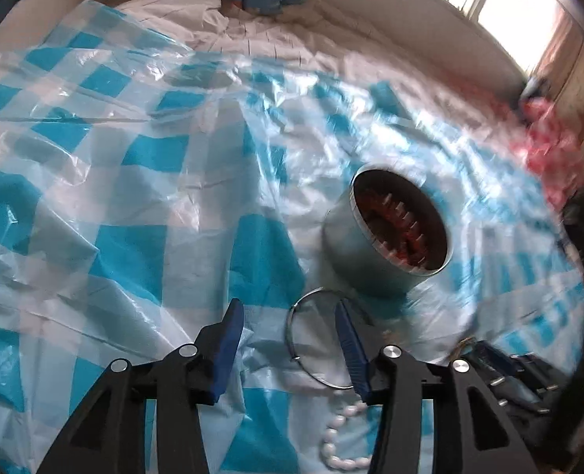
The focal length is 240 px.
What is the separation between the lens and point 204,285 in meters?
0.14

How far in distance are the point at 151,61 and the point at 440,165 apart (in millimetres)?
476

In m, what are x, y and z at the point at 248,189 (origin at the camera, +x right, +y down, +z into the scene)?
(-0.029, -0.032, 0.158)

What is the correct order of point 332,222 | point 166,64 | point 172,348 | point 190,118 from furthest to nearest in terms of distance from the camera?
point 166,64 > point 190,118 > point 332,222 > point 172,348

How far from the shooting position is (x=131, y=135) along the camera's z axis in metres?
0.18

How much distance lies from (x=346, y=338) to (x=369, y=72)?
563mm

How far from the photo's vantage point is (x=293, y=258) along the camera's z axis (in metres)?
0.16

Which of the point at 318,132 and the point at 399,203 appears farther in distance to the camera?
the point at 318,132

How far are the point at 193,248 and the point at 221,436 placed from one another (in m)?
0.11

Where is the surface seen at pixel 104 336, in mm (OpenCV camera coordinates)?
(-108, 56, 99)

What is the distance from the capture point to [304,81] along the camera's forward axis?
0.36 meters

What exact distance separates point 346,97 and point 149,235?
37.8 centimetres

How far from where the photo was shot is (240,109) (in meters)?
0.21

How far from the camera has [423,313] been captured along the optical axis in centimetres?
17.4

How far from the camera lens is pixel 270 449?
0.307 ft

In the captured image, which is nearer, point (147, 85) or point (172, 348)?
point (172, 348)

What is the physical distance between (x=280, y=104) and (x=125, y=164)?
0.22m

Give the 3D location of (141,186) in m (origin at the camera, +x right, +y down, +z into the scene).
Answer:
(-0.113, -0.039, 0.156)

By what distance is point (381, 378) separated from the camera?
0.214 feet

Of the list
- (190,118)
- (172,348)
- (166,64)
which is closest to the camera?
(172,348)

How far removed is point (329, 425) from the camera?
0.11 meters

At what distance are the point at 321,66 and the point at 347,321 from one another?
51.5cm
